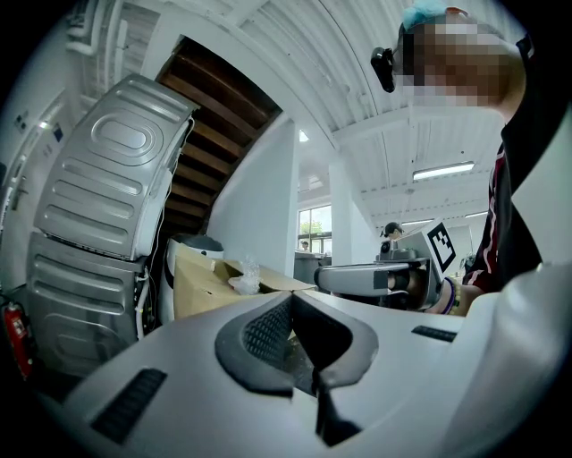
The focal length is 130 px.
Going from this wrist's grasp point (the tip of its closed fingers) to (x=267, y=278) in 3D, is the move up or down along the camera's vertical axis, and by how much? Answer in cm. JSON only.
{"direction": "down", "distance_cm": 22.3}

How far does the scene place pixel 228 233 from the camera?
1593 millimetres

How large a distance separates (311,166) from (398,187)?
2.275m

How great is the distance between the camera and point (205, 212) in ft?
6.676

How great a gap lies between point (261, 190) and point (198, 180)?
3.261ft

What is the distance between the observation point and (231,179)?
184.7cm

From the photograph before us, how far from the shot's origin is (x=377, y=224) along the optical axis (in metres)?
3.977

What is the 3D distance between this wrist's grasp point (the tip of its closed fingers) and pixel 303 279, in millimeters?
1323

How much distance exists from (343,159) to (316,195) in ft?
3.111

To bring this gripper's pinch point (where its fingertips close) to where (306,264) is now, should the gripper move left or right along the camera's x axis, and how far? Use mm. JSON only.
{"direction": "right", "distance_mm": 189}

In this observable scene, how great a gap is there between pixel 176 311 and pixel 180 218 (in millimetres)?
1966

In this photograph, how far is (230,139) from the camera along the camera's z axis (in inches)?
57.30

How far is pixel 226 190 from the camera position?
1965 mm

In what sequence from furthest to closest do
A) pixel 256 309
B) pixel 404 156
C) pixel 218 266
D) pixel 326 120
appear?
pixel 404 156
pixel 326 120
pixel 218 266
pixel 256 309

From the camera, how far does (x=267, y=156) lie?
1.459 m

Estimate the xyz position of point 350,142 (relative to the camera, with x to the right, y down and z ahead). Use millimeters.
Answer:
(897, -1200, 1627)

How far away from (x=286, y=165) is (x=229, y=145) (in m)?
0.880

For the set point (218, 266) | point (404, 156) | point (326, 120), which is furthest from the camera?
point (404, 156)

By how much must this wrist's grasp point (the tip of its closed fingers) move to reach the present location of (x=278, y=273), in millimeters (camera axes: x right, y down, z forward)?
(-68, 253, 758)

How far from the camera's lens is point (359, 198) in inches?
125.14

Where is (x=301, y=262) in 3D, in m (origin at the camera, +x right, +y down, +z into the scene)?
(0.143, 0.356, 1.326)

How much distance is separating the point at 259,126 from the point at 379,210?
13.359 ft

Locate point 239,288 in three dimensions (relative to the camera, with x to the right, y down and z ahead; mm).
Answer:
(-204, 264, 534)

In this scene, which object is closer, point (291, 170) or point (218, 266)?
point (218, 266)

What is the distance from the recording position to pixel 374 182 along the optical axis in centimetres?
265.9

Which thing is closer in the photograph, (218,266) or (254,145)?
(218,266)

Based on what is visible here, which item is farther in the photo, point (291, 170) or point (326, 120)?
point (326, 120)
